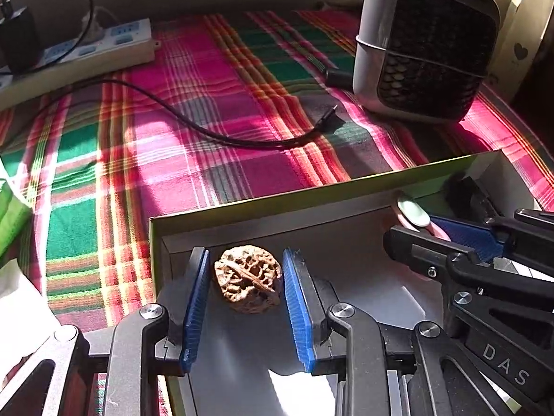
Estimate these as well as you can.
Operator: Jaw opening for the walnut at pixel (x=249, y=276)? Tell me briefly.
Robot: 2.5 centimetres wide.
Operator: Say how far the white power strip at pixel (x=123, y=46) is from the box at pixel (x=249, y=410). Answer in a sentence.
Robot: The distance is about 30.1 centimetres.
